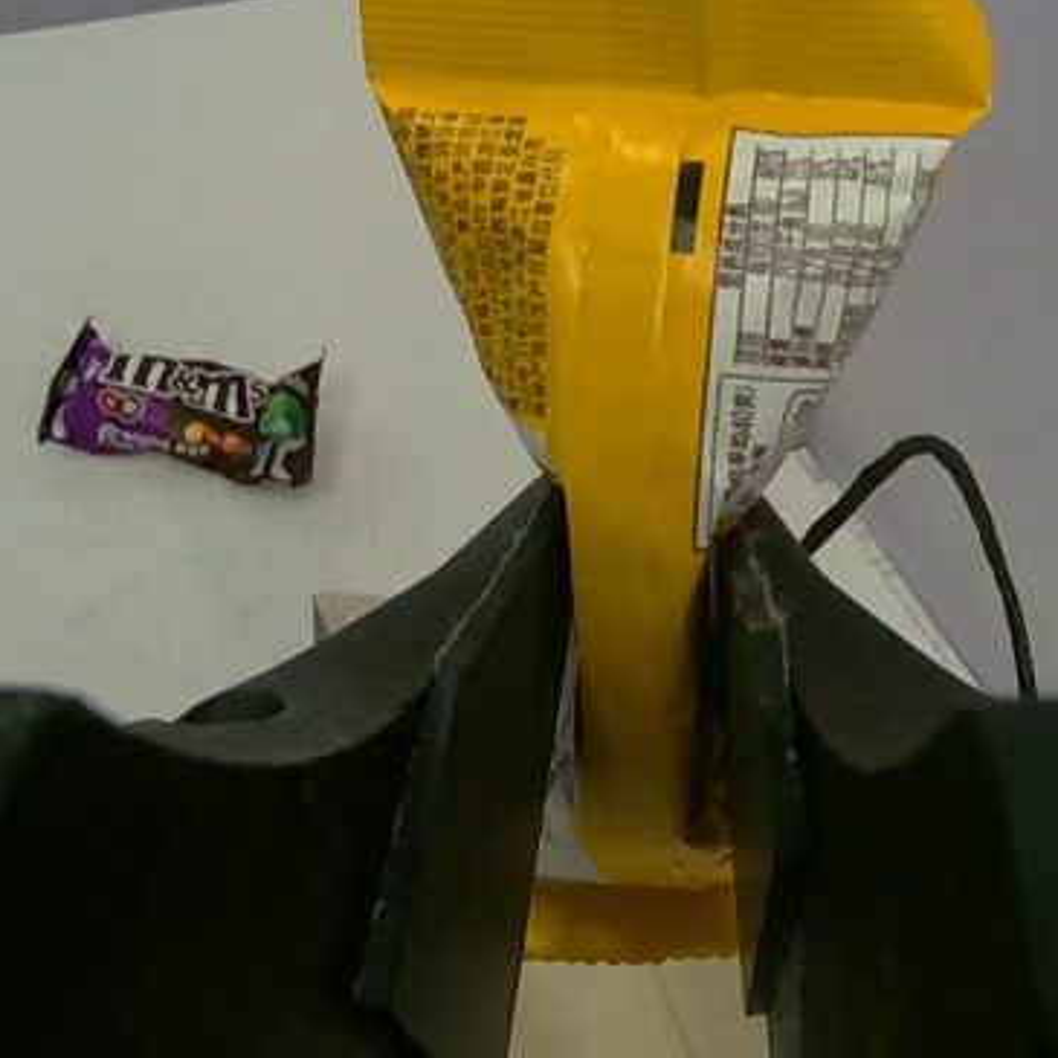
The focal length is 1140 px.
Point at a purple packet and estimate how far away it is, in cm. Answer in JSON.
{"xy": [204, 413], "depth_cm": 47.8}
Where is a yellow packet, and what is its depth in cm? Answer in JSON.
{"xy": [673, 160], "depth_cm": 10.6}
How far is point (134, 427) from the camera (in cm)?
47.2
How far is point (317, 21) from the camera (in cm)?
70.0
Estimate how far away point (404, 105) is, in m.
0.110
